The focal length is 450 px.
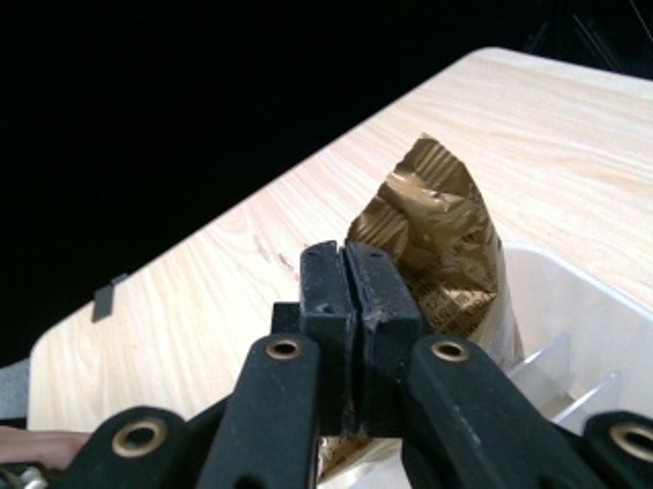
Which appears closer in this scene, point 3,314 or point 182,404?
point 182,404

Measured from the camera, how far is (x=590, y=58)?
127.2 centimetres

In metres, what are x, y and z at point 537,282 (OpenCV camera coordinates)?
(0.099, 0.018, 0.215)

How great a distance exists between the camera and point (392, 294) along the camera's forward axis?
0.278 ft

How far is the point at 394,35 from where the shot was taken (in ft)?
3.47

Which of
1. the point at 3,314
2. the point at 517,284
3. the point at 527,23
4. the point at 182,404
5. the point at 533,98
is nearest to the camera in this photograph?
the point at 517,284

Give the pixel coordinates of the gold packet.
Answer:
(435, 239)

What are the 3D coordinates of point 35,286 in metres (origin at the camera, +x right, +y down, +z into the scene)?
(-0.700, 0.101, 1.019)

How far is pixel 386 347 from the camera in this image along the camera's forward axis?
78 millimetres

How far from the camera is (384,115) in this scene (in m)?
0.51

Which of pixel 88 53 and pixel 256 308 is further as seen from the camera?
pixel 88 53

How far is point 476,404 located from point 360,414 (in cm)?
2.8

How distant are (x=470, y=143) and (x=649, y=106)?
0.14m

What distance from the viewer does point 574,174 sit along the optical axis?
0.36 metres

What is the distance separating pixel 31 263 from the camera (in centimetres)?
98.2

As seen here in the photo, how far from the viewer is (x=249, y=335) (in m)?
0.35

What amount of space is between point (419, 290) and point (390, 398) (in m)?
0.04

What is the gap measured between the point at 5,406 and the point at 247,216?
1058mm
